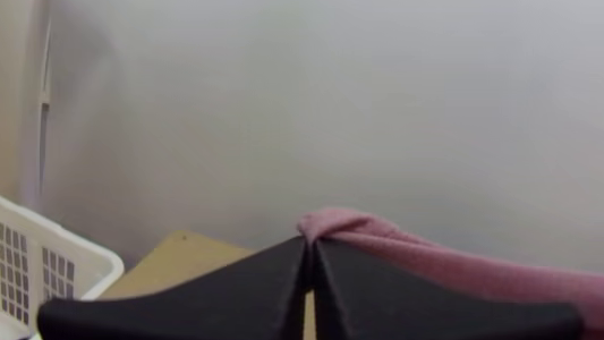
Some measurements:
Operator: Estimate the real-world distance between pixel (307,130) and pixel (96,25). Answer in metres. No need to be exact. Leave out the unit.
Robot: 0.46
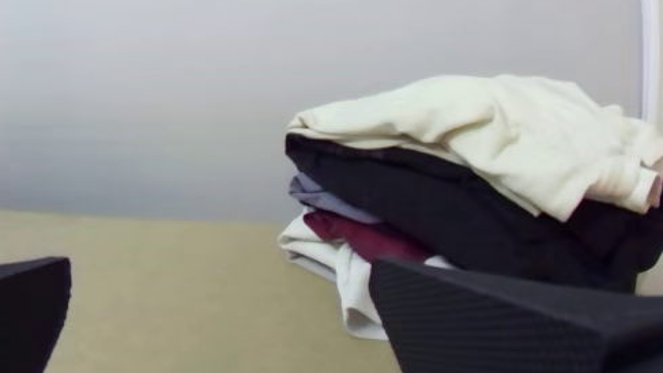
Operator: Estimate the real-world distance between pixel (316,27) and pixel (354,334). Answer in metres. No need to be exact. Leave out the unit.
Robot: 0.41
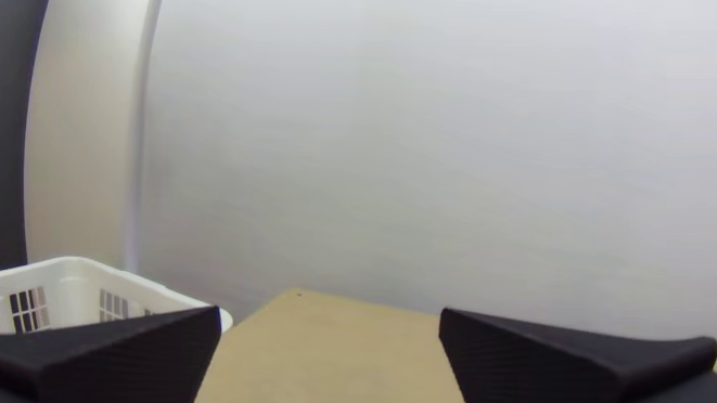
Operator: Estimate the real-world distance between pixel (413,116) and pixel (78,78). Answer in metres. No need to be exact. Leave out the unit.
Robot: 0.84
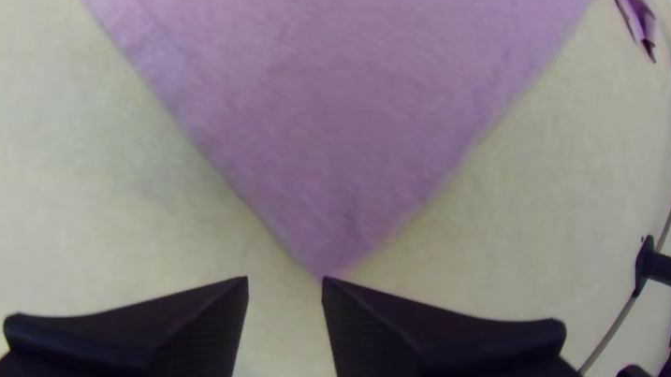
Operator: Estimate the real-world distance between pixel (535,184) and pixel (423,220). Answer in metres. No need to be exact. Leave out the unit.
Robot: 0.09
